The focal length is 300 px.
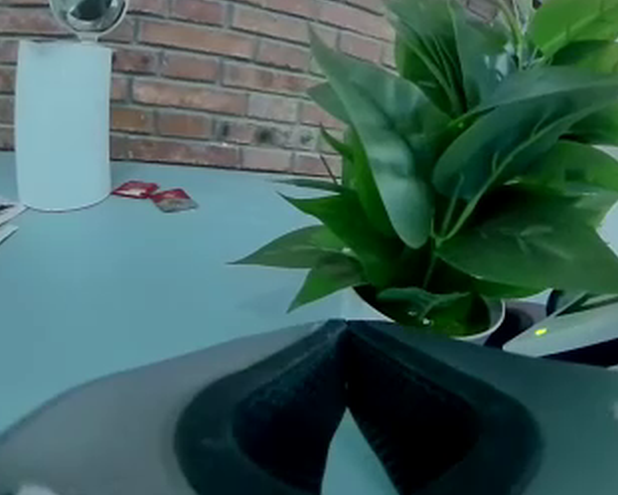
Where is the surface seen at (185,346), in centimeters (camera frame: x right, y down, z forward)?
(-9.3, 7.8, 22.6)

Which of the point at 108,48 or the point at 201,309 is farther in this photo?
the point at 108,48

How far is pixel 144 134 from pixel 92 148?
0.214 meters

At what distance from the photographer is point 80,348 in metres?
0.197

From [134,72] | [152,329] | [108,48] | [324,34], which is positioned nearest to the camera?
[152,329]

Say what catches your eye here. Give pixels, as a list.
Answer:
- potted plant [477, 173]

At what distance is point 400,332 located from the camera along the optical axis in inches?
4.02

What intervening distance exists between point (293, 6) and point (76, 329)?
0.624m

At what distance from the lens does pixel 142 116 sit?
512 millimetres

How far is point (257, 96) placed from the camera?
0.556m

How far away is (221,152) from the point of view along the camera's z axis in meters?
0.595

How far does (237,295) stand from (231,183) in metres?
0.309

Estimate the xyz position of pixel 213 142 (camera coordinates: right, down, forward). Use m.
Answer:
(-0.200, -0.210, 0.579)

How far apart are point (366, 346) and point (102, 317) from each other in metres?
0.226

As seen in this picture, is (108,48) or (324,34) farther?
(324,34)

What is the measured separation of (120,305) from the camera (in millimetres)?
244

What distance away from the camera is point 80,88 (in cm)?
28.8

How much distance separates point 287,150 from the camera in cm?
63.4
